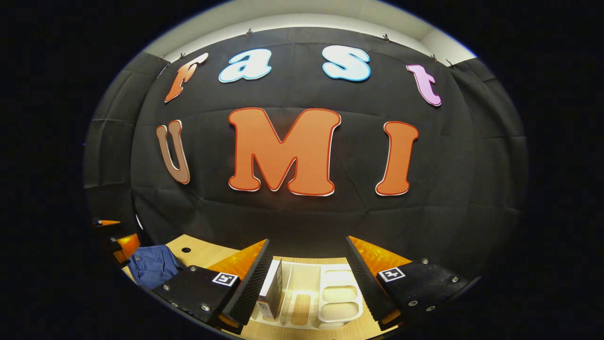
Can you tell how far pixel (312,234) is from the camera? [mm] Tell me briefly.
Close to 537 millimeters.
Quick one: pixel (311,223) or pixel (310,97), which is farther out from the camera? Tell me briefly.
Pixel (311,223), by depth.
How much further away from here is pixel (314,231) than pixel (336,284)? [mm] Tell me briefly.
249 millimeters.
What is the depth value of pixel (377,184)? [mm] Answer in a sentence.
I'd estimate 465 millimeters.
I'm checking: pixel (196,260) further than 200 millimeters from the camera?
Yep.
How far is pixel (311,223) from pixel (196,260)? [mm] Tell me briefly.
Best guess: 556 millimeters.
